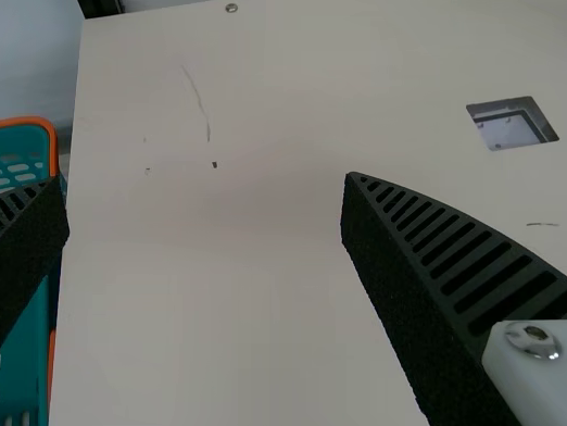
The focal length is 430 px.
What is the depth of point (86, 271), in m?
0.325
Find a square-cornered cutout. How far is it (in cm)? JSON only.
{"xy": [515, 122], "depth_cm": 37.0}
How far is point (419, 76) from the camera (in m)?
0.400
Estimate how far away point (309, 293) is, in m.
0.304
